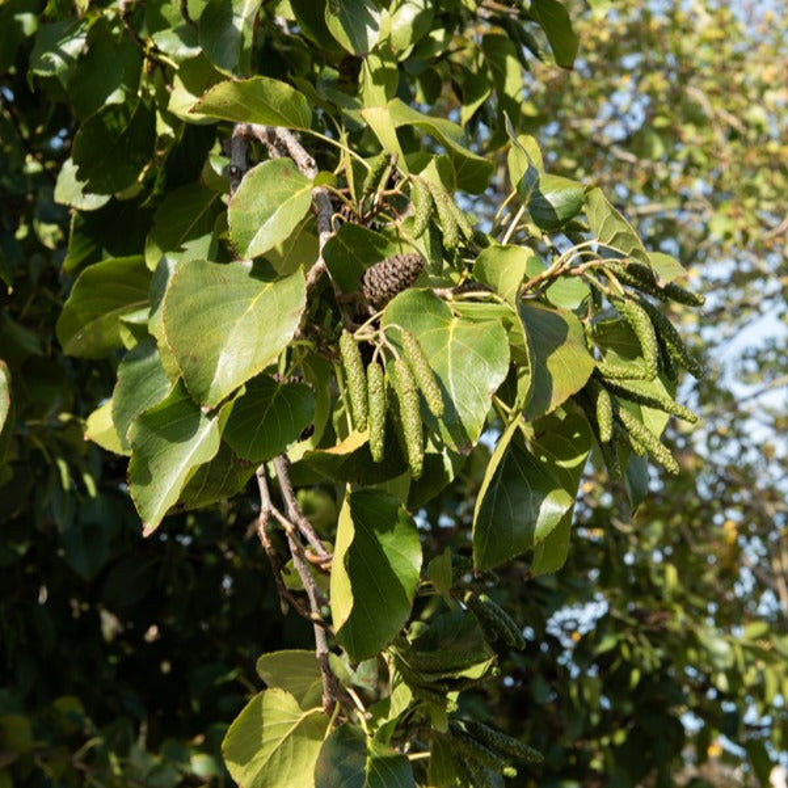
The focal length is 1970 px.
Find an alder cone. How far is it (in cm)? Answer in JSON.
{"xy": [390, 278], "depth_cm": 69.4}
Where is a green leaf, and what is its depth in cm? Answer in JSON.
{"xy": [373, 572], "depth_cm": 68.8}
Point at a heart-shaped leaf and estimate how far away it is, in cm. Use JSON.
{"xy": [228, 324], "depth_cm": 68.8}
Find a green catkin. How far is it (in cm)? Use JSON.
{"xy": [409, 416], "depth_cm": 64.0}
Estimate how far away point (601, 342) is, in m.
0.703
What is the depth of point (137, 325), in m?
0.833
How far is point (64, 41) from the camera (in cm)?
89.0
